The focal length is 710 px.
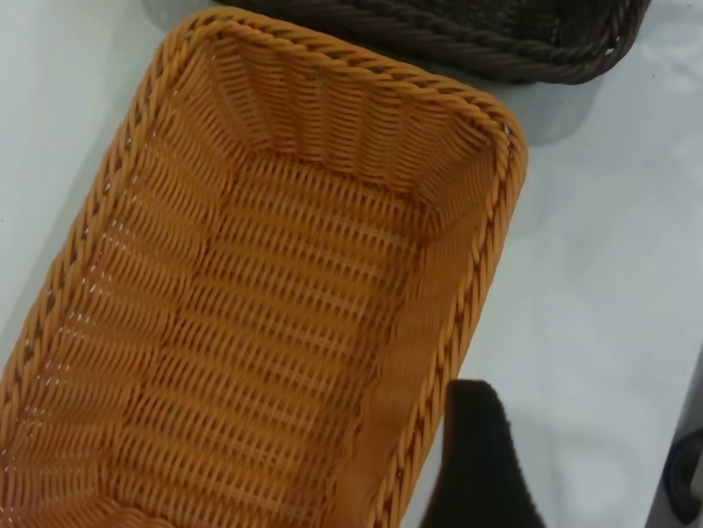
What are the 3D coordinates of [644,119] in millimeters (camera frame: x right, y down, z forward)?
(185, -91, 455)

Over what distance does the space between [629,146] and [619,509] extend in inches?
8.61

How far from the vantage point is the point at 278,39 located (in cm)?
35.8

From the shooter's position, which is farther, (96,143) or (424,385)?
(96,143)

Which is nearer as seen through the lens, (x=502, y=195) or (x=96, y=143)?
(x=502, y=195)

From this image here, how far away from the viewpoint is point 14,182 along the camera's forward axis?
46.7 centimetres

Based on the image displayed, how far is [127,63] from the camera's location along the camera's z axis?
18.97 inches

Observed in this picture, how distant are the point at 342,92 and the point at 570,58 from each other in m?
0.125

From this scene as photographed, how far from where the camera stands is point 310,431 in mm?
404

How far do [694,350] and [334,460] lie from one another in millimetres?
219

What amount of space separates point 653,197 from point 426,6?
0.190 m

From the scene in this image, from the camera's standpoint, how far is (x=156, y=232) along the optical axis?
0.391m

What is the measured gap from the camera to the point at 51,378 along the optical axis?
35.1cm

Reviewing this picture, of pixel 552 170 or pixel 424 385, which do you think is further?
pixel 552 170

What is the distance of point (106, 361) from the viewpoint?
0.386 meters

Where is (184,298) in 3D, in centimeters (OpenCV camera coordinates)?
(-9.9, 2.1, 42.5)

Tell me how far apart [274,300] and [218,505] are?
119 mm

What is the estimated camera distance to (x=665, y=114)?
456 millimetres

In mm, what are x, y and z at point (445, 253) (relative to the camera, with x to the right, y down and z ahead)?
(50, -6, 379)

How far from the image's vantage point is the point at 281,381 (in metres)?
0.412

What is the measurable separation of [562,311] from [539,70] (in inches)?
5.55
